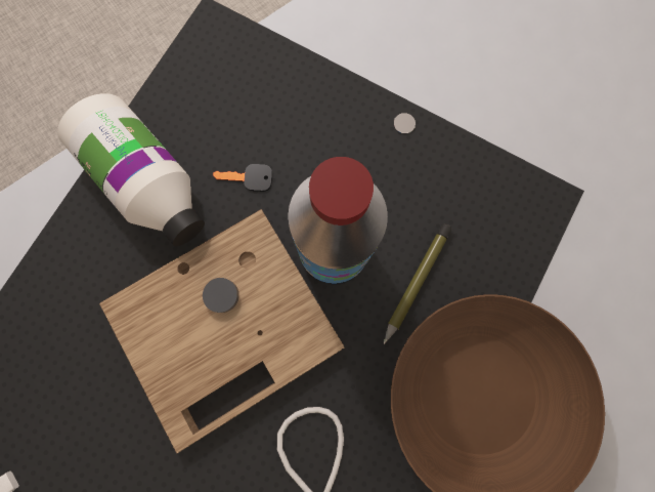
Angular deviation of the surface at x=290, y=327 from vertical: 90°
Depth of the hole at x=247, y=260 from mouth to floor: 0.6 centimetres
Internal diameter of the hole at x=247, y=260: 1.4 centimetres
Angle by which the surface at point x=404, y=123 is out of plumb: 90°
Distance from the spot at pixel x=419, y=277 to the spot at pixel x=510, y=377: 10.8 centimetres
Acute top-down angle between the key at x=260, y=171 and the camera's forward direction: 88°
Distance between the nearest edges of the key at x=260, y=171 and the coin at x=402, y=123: 11.7 centimetres
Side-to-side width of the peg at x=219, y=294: 2.7 centimetres
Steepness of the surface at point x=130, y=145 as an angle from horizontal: 25°
